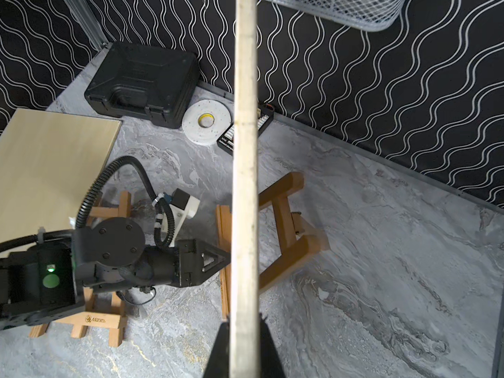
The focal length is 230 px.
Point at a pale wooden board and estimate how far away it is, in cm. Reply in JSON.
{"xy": [42, 167], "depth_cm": 55.3}
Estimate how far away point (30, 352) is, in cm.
42.3
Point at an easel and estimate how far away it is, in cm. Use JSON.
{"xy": [111, 321], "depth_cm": 39.6}
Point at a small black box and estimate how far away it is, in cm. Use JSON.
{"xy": [144, 80], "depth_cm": 55.6}
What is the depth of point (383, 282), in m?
0.454
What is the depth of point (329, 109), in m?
0.535
